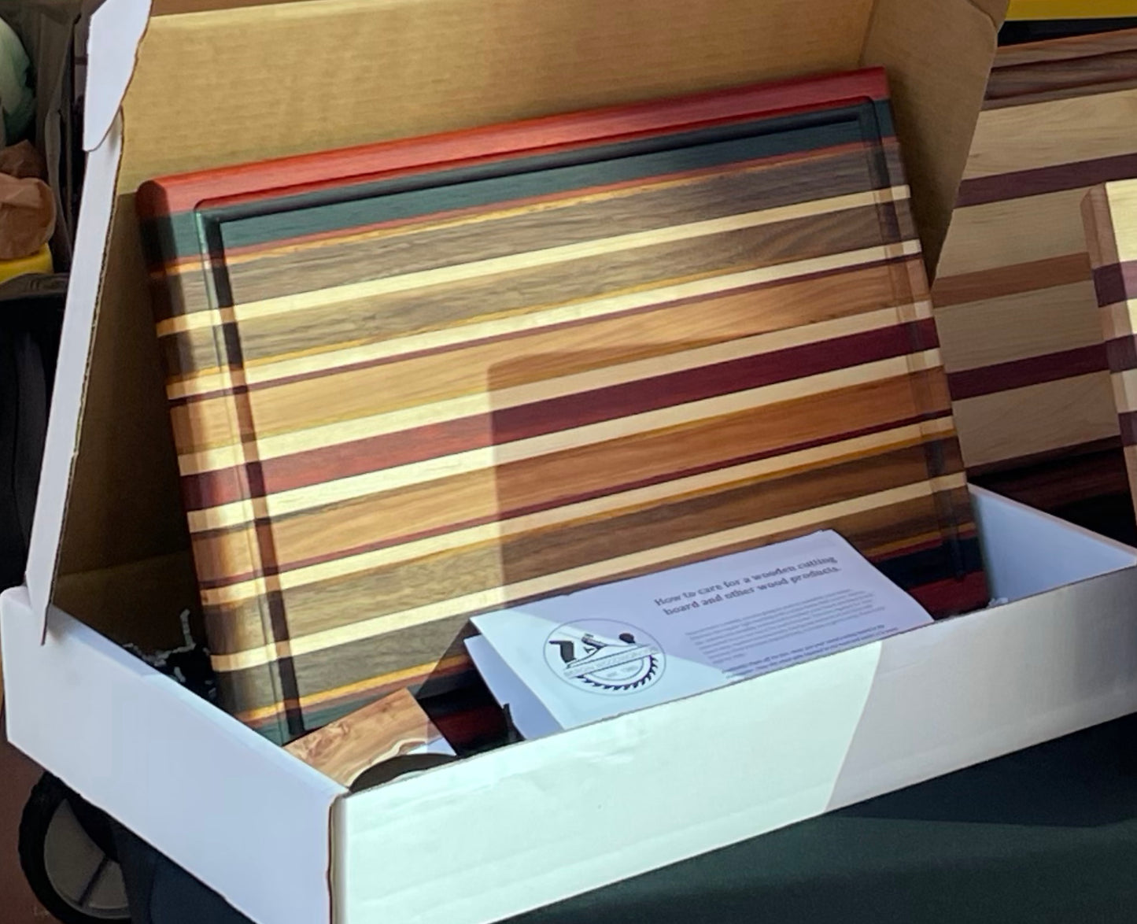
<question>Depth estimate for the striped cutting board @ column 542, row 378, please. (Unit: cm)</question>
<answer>roughly 105.7 centimetres</answer>
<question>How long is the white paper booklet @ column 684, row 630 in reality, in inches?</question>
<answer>roughly 8.4 inches</answer>
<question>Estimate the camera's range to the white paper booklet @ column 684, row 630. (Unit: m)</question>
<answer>roughly 1.044 metres</answer>
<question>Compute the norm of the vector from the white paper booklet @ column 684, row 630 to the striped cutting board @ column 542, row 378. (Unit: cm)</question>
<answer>roughly 14.6 centimetres</answer>
